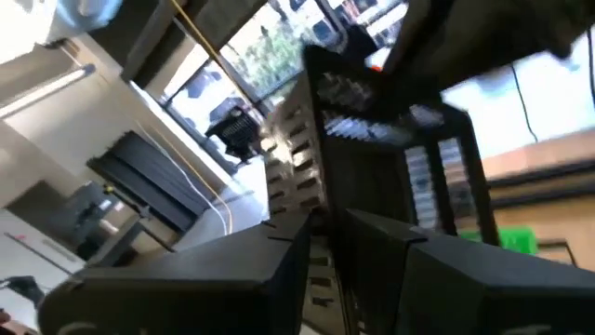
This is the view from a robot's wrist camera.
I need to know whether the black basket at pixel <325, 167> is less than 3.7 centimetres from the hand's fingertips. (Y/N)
Y.

